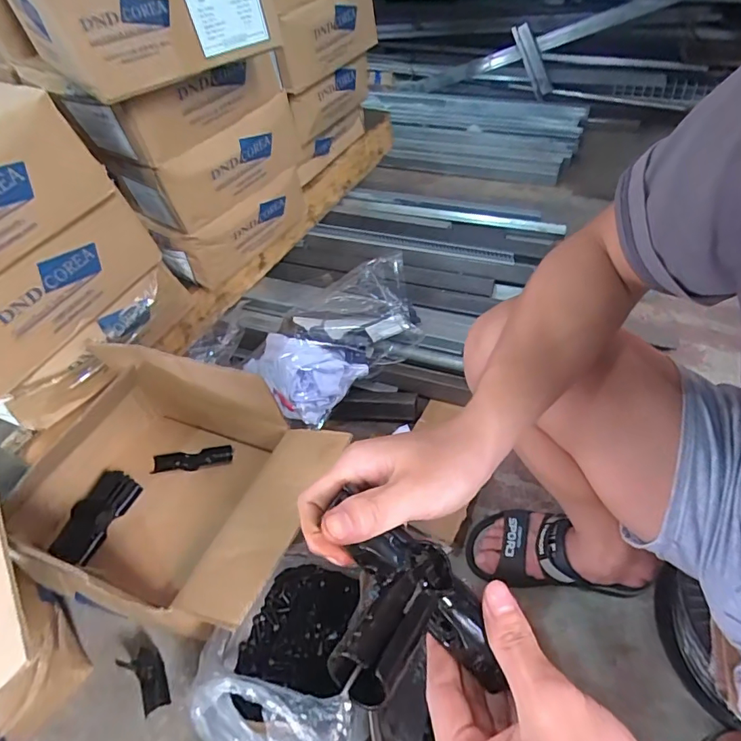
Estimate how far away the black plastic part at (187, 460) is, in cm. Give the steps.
Opposite edges: (152, 467), (233, 455)
Physical size ~ 13.8 cm
Apparent size = sqrt((233 - 152)**2 + (467 - 455)**2) = 82 px
Focal length ~ 480 px
Depth = focal length * physical size / apparent size = 480 * 13.8 / 82 = 80.8 cm
